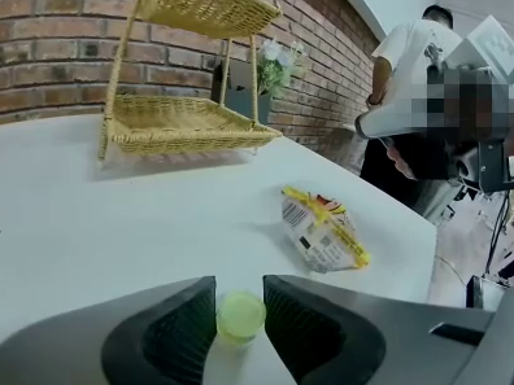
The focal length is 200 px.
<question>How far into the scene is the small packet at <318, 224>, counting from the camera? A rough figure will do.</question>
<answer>Roughly 14 cm.</answer>
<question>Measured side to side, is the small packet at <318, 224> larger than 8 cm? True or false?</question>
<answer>false</answer>
